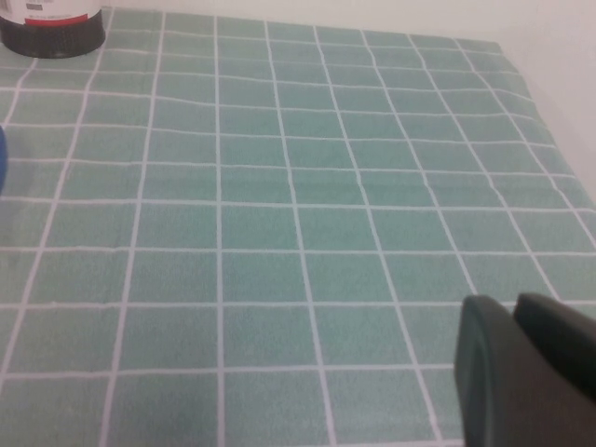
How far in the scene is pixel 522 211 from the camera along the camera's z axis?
0.386 m

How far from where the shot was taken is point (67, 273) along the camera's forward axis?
293 millimetres

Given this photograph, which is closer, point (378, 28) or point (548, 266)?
point (548, 266)

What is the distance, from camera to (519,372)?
8.4cm

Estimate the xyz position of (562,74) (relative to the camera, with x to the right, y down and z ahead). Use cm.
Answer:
(27.3, -15.6, 56.8)

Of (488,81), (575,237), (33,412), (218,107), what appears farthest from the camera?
(488,81)

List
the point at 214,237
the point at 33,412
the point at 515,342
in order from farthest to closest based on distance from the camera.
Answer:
the point at 214,237 → the point at 33,412 → the point at 515,342

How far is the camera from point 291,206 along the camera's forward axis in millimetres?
357

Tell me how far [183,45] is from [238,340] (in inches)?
12.33

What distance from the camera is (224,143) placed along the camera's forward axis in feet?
1.300

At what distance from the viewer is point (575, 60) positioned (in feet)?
1.831

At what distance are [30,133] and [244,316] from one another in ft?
0.661

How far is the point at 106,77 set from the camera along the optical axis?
43.7cm

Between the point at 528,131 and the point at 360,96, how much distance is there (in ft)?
0.462

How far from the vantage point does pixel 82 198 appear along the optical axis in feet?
1.101

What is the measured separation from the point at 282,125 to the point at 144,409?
244mm

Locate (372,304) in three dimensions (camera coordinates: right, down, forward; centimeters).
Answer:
(4.5, 4.1, 30.8)

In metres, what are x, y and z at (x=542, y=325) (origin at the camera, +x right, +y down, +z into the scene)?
(0.044, 0.017, 0.099)

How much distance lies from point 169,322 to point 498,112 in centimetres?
34.6

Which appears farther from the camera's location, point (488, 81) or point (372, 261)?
point (488, 81)

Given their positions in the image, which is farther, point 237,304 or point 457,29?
point 457,29

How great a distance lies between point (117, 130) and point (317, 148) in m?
0.140

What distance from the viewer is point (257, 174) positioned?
14.82 inches
